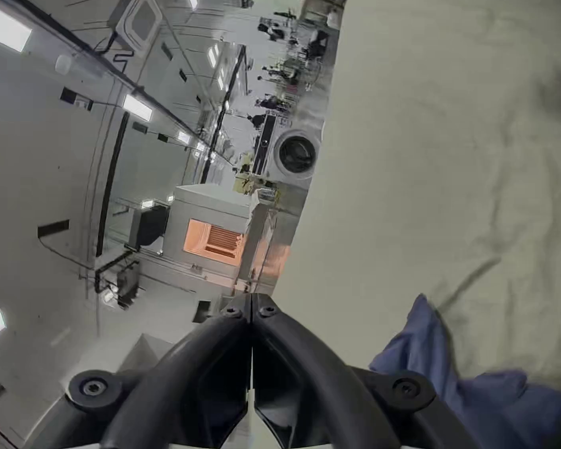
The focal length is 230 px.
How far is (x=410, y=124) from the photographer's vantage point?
1.192ft

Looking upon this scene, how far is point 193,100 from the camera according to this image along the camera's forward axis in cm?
805.9

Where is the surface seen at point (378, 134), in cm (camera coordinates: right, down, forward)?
(24.3, -20.8, 48.4)

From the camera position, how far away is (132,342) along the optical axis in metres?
4.001

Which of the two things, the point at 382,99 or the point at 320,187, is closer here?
the point at 382,99

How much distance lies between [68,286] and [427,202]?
804.6 cm

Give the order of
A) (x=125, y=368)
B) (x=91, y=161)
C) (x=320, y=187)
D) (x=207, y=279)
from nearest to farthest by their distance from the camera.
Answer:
(x=320, y=187) < (x=125, y=368) < (x=91, y=161) < (x=207, y=279)

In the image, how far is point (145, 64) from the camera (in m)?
5.128

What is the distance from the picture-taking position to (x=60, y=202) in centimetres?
371.9

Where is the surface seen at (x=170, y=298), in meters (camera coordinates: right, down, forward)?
(-3.262, 2.348, 6.086)

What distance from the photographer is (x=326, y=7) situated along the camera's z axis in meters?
3.479

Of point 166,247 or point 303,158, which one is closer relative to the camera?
point 303,158

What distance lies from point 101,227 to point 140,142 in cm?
443.5

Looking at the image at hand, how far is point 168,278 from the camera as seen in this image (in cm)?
628.2

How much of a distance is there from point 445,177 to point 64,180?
6513 mm

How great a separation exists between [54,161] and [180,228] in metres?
4.323

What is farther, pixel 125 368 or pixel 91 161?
pixel 91 161

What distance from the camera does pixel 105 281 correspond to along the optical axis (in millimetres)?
4743

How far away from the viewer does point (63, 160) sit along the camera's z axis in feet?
11.296

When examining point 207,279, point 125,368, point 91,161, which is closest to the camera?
point 125,368

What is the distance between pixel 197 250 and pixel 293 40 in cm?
686.4

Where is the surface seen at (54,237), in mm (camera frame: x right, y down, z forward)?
(-5689, 569, 3765)

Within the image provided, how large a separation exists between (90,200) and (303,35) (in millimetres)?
7224
